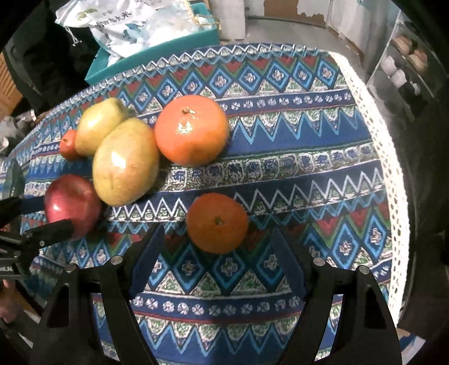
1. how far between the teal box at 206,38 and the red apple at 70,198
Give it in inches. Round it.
The distance is about 15 inches.
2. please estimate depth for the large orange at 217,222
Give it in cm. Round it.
It's about 11 centimeters away.
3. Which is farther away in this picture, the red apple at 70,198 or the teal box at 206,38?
The teal box lies farther out.
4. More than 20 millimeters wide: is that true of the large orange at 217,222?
yes
